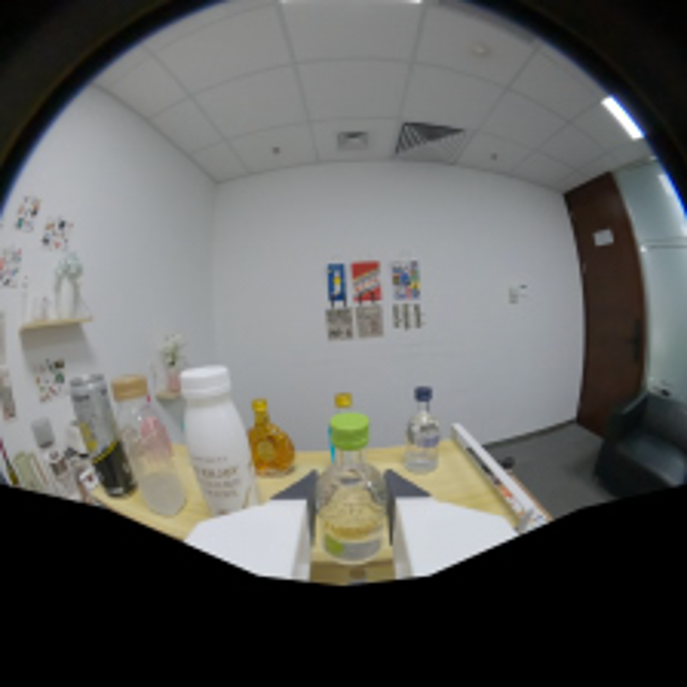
How far is pixel [421, 136] from where the picture was taken?
1.46 metres, roughly.

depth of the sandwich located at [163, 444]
No sandwich in view, so I can't say.

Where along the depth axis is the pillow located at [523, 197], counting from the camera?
This image doesn't seem to have a pillow in it.

Does this frame include the wall posters? Yes or no?
yes

Can you tell how far pixel [191, 418] is from the camera?
Looks like 0.17 metres.

